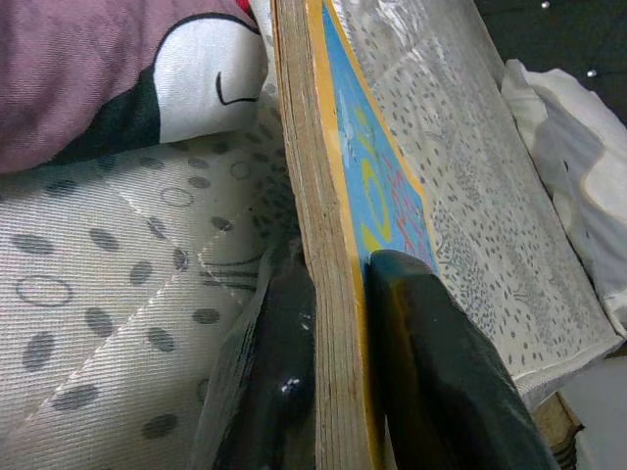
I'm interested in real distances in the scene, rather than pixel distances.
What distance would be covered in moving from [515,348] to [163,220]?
0.23 meters

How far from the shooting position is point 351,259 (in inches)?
3.21

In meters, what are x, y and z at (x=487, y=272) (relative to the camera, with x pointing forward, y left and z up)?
(0.267, -0.114, -0.026)

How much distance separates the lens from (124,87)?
0.09m

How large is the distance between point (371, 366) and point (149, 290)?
5.7 cm

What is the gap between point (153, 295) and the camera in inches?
3.83

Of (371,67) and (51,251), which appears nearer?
(51,251)

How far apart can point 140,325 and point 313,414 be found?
5.0 cm

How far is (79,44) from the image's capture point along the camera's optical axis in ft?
0.24

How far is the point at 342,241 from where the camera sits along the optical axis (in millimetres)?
82

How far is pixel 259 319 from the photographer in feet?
0.23

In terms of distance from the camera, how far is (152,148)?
11.4cm

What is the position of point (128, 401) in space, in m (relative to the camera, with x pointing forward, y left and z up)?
(0.084, 0.040, -0.035)

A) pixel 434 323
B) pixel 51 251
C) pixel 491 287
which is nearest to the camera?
pixel 434 323

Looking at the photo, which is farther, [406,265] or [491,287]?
[491,287]

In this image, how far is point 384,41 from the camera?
0.31 metres

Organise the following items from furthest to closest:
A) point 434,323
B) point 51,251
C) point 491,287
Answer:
point 491,287 → point 51,251 → point 434,323

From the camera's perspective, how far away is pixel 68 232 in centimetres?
9.0

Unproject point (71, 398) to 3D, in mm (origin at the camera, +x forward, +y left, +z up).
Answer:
(78, 48, -32)

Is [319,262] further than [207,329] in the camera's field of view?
No

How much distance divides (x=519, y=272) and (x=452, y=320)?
0.969 feet

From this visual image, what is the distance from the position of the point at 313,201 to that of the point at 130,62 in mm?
49

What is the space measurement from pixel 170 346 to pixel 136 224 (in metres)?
0.03
